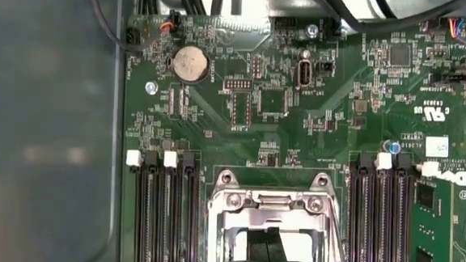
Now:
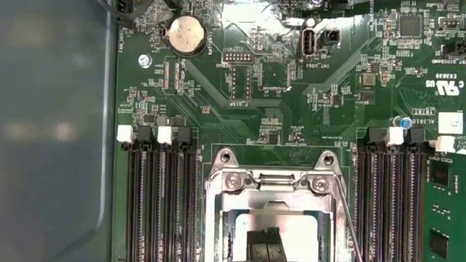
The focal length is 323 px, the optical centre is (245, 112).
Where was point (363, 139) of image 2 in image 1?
[355, 162]
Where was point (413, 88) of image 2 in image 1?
[402, 114]
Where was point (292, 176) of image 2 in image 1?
[288, 197]
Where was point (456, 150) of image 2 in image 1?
[442, 173]
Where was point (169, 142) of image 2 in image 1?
[174, 166]
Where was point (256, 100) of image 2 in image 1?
[255, 125]
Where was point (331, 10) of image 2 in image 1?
[326, 40]
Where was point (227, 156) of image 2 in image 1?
[228, 177]
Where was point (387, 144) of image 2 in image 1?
[377, 168]
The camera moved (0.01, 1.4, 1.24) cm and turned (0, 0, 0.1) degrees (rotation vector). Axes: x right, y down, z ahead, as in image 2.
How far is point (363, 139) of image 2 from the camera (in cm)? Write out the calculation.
Match in image 1: (355, 162)
Lens distortion: small
Without the rotation = (355, 162) rotated by (0, 0, -0.1) degrees = (355, 162)
Shift in y = 162 − 139 = 23 px
Pixels from centre = 162 − 112 = 50 px
Depth = (focal length × move down − pixels from centre × move ahead) / shift = (323 × 1.4 − 50 × 1.24) / 23 = (452.2 − 62) / 23 = 390.2 / 23 = 17.0 cm
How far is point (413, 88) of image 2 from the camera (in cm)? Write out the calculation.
Match in image 1: (402, 114)
Lens distortion: small
Without the rotation = (402, 114) rotated by (0, 0, -0.1) degrees = (402, 114)
Shift in y = 114 − 88 = 26 px
Pixels from centre = 114 − 112 = 2 px
Depth = (focal length × move down − pixels from centre × move ahead) / shift = (323 × 1.4 − 2 × 1.24) / 26 = (452.2 − 2.48) / 26 = 449.72 / 26 = 17.3 cm
